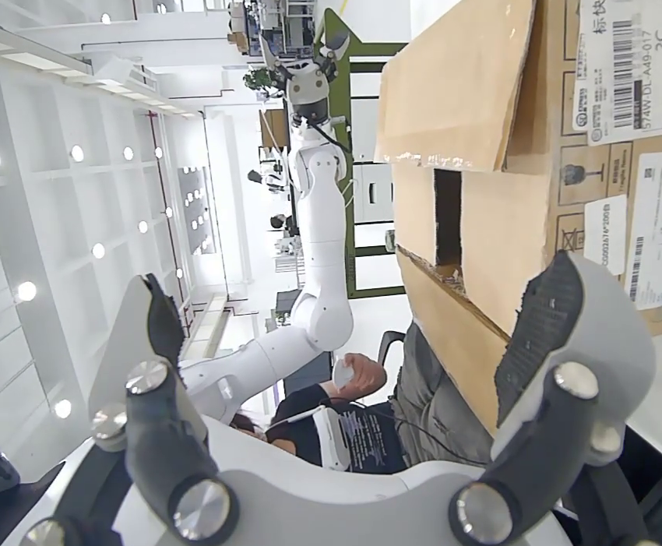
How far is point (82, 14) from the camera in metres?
5.295

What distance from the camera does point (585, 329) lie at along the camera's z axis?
0.248ft

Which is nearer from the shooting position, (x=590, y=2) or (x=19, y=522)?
(x=590, y=2)

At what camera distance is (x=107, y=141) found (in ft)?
20.625

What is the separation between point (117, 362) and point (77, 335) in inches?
255.36

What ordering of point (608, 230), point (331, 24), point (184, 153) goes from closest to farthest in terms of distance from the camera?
point (608, 230), point (331, 24), point (184, 153)

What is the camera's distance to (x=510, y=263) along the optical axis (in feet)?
0.791

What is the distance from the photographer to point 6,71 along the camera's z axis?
14.814 feet

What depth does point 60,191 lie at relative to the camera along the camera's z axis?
528.8 cm

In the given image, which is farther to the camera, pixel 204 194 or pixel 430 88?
pixel 204 194

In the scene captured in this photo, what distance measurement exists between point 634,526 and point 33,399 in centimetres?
629.6

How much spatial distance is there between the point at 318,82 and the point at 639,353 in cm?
64.1

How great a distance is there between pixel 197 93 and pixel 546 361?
790.7cm

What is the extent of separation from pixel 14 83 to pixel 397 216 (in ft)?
20.802

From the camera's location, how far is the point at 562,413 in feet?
0.215

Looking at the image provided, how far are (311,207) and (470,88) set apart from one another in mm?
465

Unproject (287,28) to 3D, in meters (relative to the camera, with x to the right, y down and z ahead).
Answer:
(-0.647, -3.425, 5.019)

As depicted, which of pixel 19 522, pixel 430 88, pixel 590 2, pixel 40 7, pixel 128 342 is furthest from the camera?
pixel 40 7

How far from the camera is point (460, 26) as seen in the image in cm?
23.9

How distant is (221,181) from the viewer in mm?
7168

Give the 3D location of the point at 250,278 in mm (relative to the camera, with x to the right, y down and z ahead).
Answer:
(-1644, 113, 7480)

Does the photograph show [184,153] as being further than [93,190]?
Yes

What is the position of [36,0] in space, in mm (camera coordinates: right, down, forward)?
(-3865, -3533, 4562)
